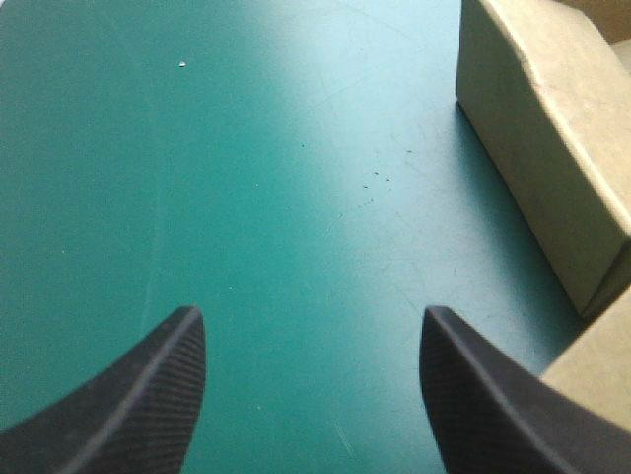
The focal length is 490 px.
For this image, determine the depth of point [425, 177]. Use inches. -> Looks like 13.8 in.
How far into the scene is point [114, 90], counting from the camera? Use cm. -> Point [114, 90] sits about 48.5 cm away.
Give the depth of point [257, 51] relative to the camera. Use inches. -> I'd say 18.3 in.
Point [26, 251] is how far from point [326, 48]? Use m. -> Roughly 0.309 m.
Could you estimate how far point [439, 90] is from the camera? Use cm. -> Its depth is about 38.8 cm.
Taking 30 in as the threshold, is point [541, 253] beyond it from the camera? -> No
